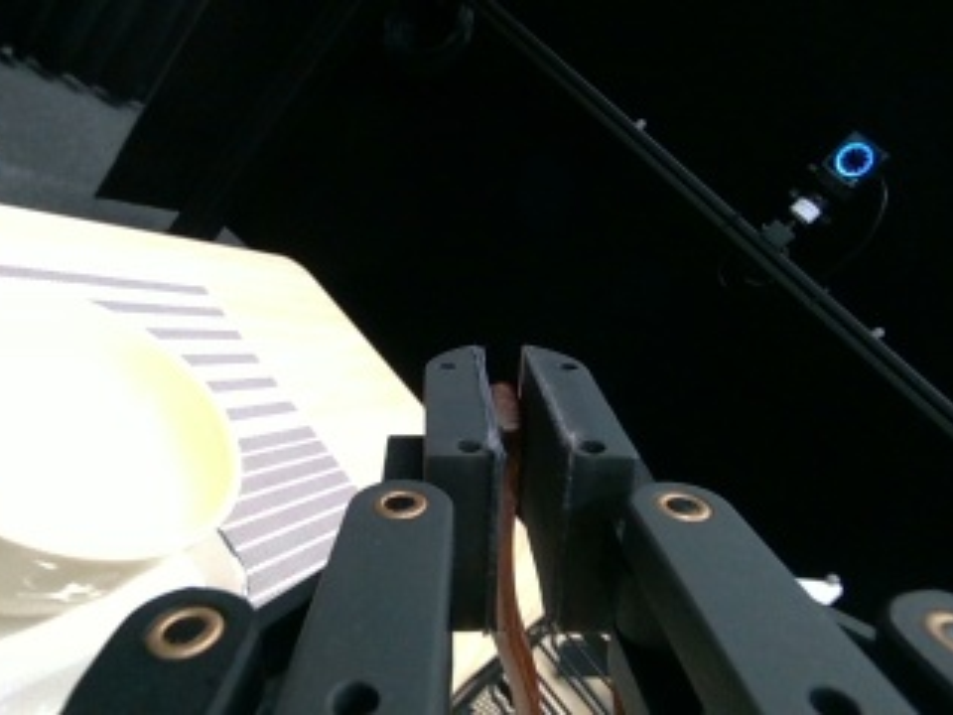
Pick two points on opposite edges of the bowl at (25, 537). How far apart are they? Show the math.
Physical span: about 11.8 cm
Edges: (38, 290), (38, 615)
Span in the image = 615 - 290 = 325 px
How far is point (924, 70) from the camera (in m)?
1.05
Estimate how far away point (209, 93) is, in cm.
140.3
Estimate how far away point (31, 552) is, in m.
0.17
